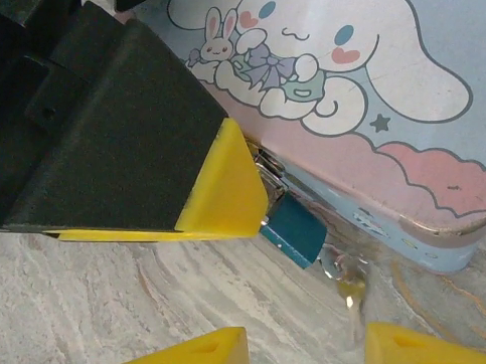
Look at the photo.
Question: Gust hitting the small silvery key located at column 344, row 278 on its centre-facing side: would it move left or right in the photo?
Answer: right

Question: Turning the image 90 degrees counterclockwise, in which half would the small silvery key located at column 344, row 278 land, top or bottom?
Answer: top

